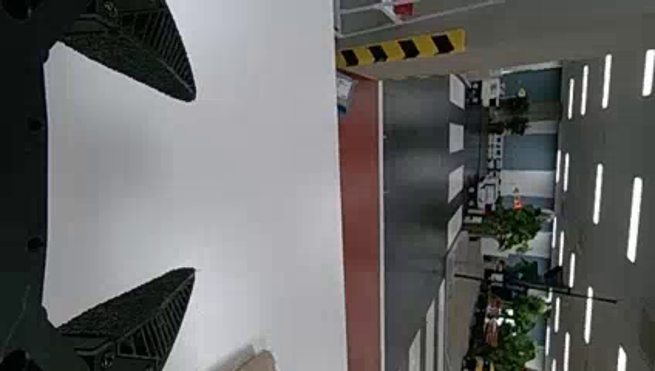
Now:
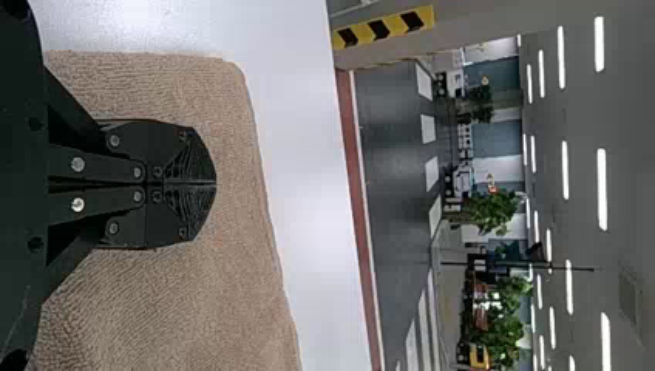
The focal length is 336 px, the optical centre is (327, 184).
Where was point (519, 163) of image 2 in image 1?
[551, 179]
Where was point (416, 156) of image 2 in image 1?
[440, 165]
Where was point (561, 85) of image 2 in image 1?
[604, 105]
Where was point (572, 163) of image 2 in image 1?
[606, 187]
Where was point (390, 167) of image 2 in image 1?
[411, 174]
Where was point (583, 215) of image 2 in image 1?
[611, 243]
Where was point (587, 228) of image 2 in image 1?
[614, 256]
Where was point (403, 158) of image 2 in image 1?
[427, 166]
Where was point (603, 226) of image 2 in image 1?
[631, 257]
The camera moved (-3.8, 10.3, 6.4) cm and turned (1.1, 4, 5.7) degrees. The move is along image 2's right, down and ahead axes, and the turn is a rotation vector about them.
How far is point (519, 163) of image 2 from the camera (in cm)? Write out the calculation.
Match in image 1: (551, 179)
Lens distortion: small
With the camera's turn undone = (551, 179) rotated by (-1.1, -4, -5.7) degrees = (517, 165)
Parallax in x = 517 - 519 = -2 px, too small to triangulate
Depth by eye ~ 940.5 cm
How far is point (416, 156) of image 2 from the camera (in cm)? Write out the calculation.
Match in image 1: (440, 165)
Lens distortion: small
With the camera's turn undone = (440, 165) rotated by (-1.1, -4, -5.7) degrees = (412, 162)
Parallax in y = 162 - 156 = 6 px, too small to triangulate
Depth by eye ~ 557.8 cm
